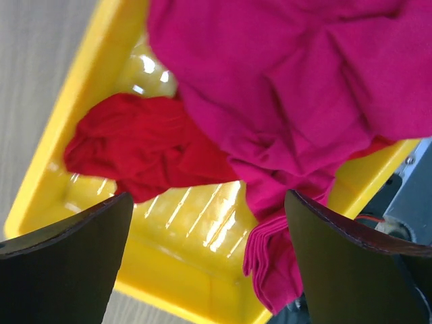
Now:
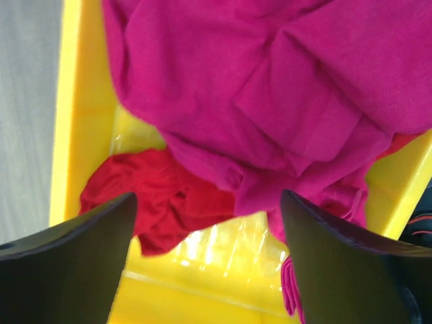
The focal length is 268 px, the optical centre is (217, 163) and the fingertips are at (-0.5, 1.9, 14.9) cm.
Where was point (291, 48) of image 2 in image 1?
[327, 46]
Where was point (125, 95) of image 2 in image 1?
[156, 39]
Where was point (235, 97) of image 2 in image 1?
[266, 71]
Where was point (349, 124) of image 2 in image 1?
[347, 122]
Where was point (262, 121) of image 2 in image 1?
[285, 98]
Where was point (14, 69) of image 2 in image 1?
out of view
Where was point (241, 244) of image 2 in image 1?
[211, 209]
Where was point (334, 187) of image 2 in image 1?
[315, 172]
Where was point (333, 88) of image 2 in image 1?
[345, 89]
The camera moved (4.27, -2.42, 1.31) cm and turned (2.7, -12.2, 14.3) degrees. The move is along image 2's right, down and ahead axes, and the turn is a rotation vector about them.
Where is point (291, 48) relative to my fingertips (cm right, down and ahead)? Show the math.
Same point in image 1: (327, 46)
Lens distortion: small
With the camera's turn undone = (327, 46) rotated by (-2.7, 12.2, -14.3) degrees = (362, 17)
Disparity in x = 362 - 291 = 71 px
Pixels from centre = 362 - 217 = 145 px
Depth = (focal length × move right - pixels from centre × move ahead) / disparity = (268 × 4.27 - 145 × 1.31) / 71 = (1144.36 - 189.95) / 71 = 954.41 / 71 = 13.4 cm
Right of the camera = (x - centre x) × depth / focal length = (291 - 217) × 13.4 / 268 = 3.7 cm
Down from the camera = (y - centre y) × depth / focal length = (48 - 163) × 13.4 / 268 = -5.8 cm
Offset = (right, down, depth) - fingertips = (3.7, -5.8, 13.4) - (-0.5, 1.9, 14.9) = (4.2, -7.7, -1.5) cm
Between the fingers? no
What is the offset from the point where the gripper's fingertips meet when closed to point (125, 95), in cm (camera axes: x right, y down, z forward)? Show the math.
Same point in image 1: (156, 39)
Lens distortion: small
With the camera's turn undone = (156, 39) rotated by (-2.7, 12.2, -14.3) degrees = (189, 69)
Disparity in x = 189 - 125 = 64 px
Pixels from centre = 189 - 217 = -28 px
Depth = (focal length × move right - pixels from centre × move ahead) / disparity = (268 × 4.27 - (-28) × 1.31) / 64 = (1144.36 - (-36.68)) / 64 = 1181.04 / 64 = 18.5 cm
Right of the camera = (x - centre x) × depth / focal length = (125 - 217) × 18.5 / 268 = -6.4 cm
Down from the camera = (y - centre y) × depth / focal length = (95 - 163) × 18.5 / 268 = -4.7 cm
Offset = (right, down, depth) - fingertips = (-6.4, -4.7, 18.5) - (-0.5, 1.9, 14.9) = (-5.9, -6.6, 3.6) cm
Between the fingers? no
